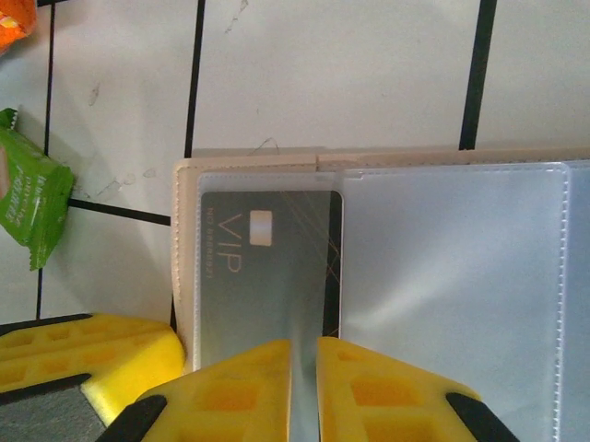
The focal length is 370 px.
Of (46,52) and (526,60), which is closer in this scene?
(526,60)

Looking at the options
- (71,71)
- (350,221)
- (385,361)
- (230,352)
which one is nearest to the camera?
(385,361)

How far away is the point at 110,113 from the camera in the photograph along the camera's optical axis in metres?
0.16

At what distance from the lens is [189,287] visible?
0.471 feet

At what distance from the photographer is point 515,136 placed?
0.09 metres

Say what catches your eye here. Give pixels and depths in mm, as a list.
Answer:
- green packet (31, 208): 169 mm
- grey card (267, 275): 119 mm

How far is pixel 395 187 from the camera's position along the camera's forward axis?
0.10 m

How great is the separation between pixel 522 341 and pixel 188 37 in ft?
0.49

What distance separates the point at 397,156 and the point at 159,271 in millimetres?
106

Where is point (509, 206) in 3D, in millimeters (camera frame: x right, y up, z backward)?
(52, 4, -87)

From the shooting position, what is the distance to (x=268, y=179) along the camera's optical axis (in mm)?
119

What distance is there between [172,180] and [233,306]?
0.190 feet

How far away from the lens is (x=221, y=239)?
12.7 cm

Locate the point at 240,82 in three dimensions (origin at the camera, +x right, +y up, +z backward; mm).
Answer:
(-20, 51, -131)

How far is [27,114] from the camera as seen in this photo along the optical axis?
19.6 centimetres

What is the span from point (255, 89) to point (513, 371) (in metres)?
0.11

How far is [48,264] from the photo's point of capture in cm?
19.1

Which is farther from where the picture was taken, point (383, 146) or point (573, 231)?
point (383, 146)
